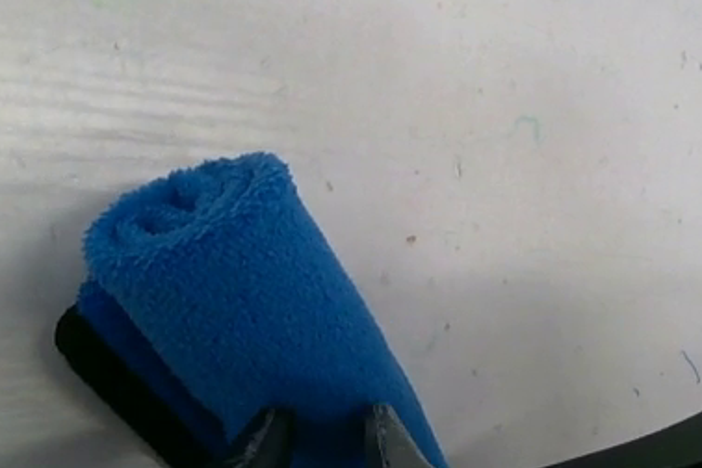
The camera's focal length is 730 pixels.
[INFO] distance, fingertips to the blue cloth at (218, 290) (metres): 0.037
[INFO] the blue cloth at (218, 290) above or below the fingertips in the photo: above
